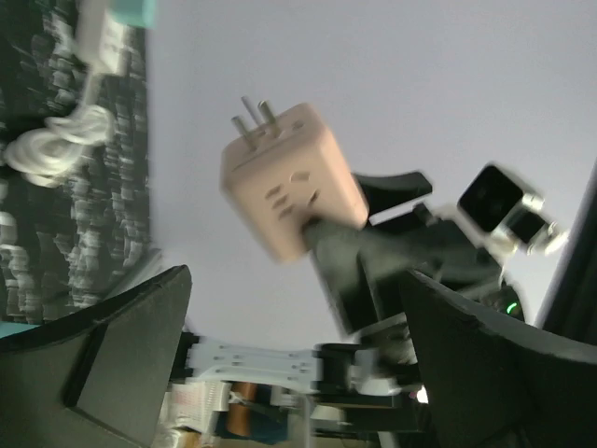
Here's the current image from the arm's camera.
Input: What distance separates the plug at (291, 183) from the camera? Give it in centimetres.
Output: 16.6
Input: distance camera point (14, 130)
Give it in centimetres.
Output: 35.2
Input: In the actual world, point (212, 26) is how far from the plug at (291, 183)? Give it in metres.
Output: 0.652
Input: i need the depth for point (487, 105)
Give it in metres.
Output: 0.734
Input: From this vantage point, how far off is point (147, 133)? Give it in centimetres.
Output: 69.0
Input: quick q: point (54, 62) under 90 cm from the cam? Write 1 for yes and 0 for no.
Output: 1
